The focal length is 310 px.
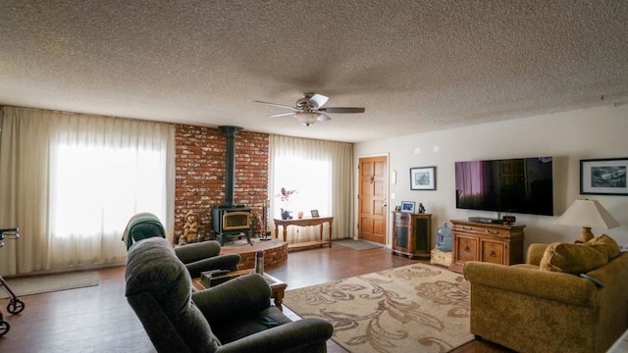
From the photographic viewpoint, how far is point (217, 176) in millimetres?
5906

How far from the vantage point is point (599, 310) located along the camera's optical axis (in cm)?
224

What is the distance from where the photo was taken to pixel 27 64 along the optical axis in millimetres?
2742

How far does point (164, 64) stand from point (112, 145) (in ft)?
9.91

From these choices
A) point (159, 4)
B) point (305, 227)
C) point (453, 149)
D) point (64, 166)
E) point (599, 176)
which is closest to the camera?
point (159, 4)

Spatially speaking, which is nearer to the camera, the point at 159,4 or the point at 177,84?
the point at 159,4

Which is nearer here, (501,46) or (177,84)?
(501,46)

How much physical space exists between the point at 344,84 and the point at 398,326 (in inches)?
99.4

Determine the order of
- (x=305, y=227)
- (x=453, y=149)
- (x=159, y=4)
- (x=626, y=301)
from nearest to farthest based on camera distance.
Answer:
(x=159, y=4) < (x=626, y=301) < (x=453, y=149) < (x=305, y=227)

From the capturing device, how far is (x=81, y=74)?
9.86 ft

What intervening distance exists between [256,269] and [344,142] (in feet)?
16.9

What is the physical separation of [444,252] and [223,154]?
445 cm

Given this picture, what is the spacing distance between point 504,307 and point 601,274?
733mm

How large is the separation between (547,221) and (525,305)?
8.31ft

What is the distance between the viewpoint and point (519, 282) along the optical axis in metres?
2.49

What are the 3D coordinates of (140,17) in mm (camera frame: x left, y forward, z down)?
(1113, 1961, -1024)

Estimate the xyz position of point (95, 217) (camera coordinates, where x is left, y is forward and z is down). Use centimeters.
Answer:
(347, 486, 65)

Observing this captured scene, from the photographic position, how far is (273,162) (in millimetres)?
6586

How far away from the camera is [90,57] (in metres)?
2.60

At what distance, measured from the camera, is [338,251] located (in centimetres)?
630

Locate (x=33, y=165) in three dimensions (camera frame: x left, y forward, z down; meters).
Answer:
(4.11, 4.48, -0.17)

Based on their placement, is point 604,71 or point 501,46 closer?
point 501,46

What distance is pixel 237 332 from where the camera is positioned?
1931 mm
